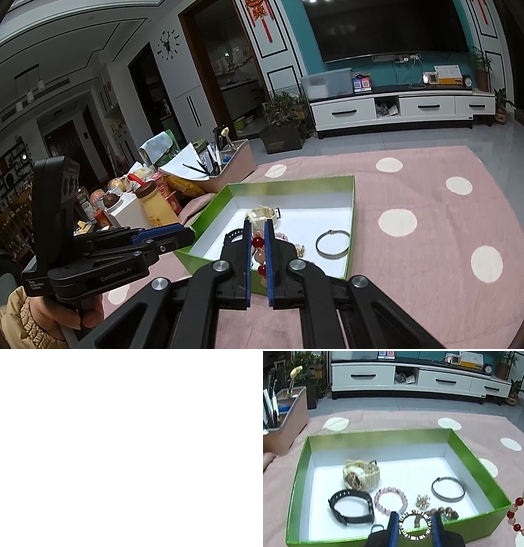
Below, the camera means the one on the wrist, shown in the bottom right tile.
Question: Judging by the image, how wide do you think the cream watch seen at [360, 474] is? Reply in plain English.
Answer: The cream watch seen at [360, 474]: about 59mm.

